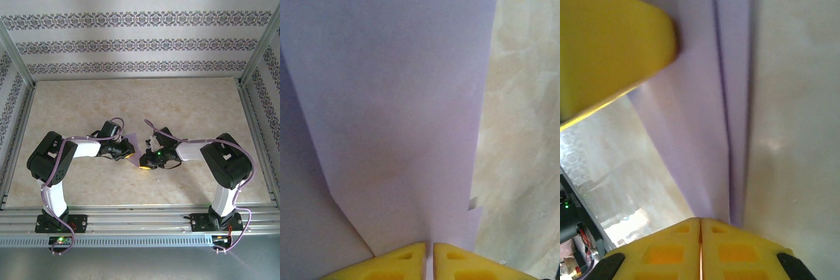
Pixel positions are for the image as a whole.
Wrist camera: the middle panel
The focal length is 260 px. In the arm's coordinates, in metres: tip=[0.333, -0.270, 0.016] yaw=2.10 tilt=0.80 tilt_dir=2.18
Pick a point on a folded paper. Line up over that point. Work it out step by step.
Folded paper: pixel (397, 112)
Spot straight below the gripper: (423, 251)
Gap right in the image ~ -0.010 m
Gap up in the image ~ 0.053 m
Image right, in the arm's axes = (cos(yaw), sin(yaw)) = (cos(2.10), sin(2.10)) = (-0.505, 0.863)
Image up, in the arm's axes = (-sin(yaw), cos(yaw)) = (-0.863, -0.505)
Move = gap right * image right + gap up * image up = -0.010 * (-0.505, 0.863) + 0.053 * (-0.863, -0.505) = (-0.041, -0.035) m
New position = tip + move = (0.333, -0.270) + (-0.041, -0.035) = (0.292, -0.305) m
Distance to move = sqrt((-0.041)**2 + (-0.035)**2) = 0.054 m
Lined up before moving (within 0.02 m)? 0.054 >= 0.02, so no
